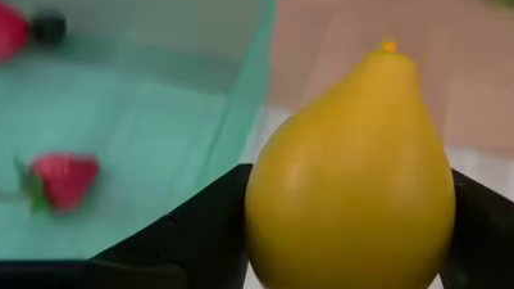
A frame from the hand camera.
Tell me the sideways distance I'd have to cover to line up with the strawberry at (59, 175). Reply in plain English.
Looks like 0.137 m to the left.

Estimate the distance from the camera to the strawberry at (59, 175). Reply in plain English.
I'd estimate 0.213 m.

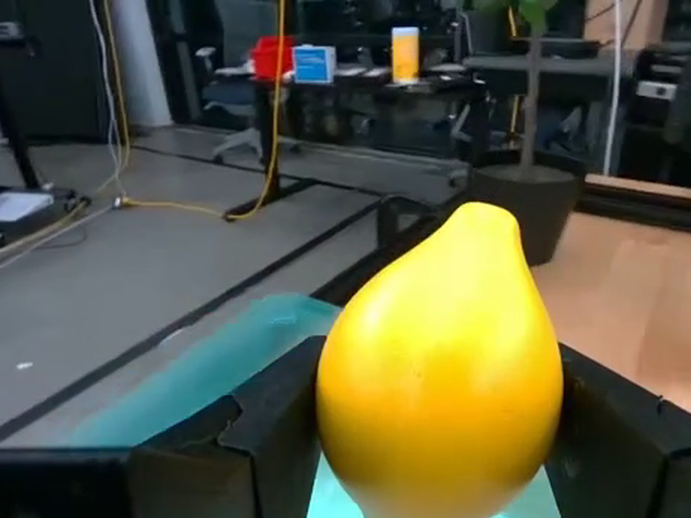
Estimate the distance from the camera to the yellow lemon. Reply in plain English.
I'd estimate 0.074 m.

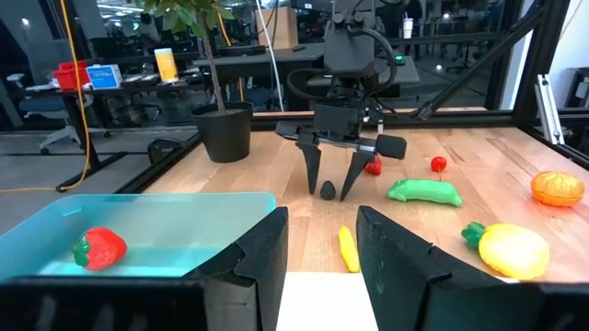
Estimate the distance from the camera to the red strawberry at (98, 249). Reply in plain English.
I'd estimate 0.309 m.

